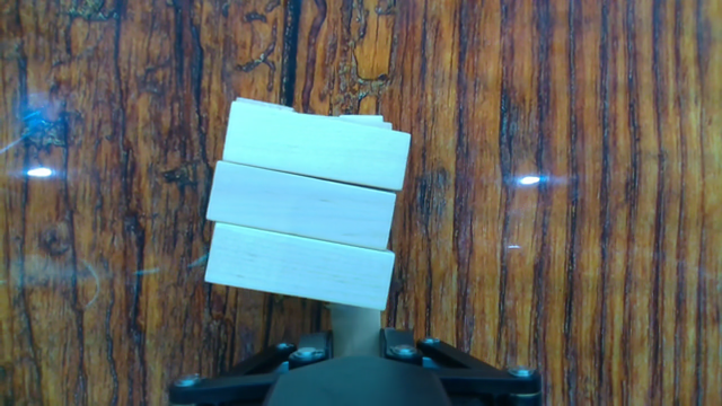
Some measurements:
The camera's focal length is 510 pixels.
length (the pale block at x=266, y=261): 7.5 cm
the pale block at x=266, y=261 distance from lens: 21.1 cm
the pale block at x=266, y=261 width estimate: 2.4 cm
